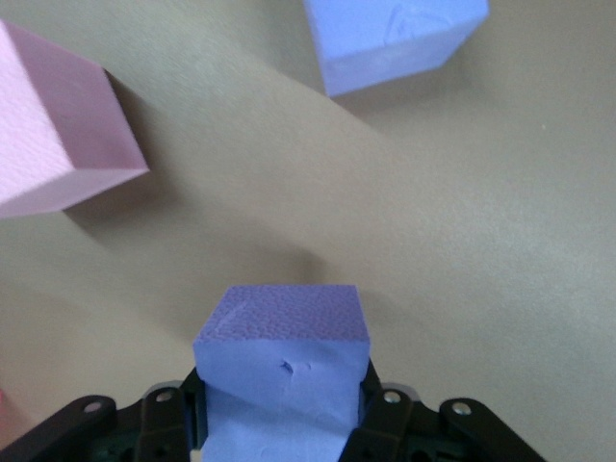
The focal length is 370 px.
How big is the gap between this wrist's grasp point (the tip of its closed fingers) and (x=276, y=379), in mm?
40

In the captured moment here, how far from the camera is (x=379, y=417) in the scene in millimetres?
103

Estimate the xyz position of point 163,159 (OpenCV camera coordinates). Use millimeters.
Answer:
(-81, -42, 205)

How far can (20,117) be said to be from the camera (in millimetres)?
143

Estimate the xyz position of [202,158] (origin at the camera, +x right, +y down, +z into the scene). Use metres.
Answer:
(-0.059, -0.042, 0.204)

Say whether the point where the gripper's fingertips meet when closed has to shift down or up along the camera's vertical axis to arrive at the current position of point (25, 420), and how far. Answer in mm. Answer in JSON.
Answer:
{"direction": "down", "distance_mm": 55}

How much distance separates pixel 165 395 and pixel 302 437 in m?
0.05

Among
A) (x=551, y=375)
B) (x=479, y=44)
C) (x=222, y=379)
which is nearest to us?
(x=222, y=379)

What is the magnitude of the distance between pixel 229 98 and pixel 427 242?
132 millimetres

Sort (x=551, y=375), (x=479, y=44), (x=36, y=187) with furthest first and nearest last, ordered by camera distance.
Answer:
(x=551, y=375) → (x=479, y=44) → (x=36, y=187)

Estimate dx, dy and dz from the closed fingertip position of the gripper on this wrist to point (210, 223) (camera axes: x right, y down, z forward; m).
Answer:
(-0.046, -0.069, 0.044)

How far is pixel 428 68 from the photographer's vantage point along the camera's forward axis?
18.8 cm

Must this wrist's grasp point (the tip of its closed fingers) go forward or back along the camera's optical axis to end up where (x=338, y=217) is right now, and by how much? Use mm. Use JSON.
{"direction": "forward", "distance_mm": 40}

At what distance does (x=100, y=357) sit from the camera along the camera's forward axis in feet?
0.74

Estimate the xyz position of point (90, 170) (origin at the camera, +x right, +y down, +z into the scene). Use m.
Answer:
(-0.094, -0.028, 0.159)

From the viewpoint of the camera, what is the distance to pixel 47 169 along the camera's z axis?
0.15 meters

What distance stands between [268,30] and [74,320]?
0.658 feet

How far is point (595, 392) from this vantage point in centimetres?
21.0

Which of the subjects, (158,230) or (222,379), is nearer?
(222,379)

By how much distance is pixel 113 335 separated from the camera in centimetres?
22.3

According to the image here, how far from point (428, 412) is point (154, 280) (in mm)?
165

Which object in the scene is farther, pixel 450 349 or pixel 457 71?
pixel 450 349

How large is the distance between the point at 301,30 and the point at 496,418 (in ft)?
0.62

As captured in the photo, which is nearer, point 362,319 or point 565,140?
point 362,319

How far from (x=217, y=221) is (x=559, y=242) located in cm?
18.7

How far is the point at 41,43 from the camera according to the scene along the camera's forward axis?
157 millimetres

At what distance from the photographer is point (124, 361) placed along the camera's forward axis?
0.739 ft
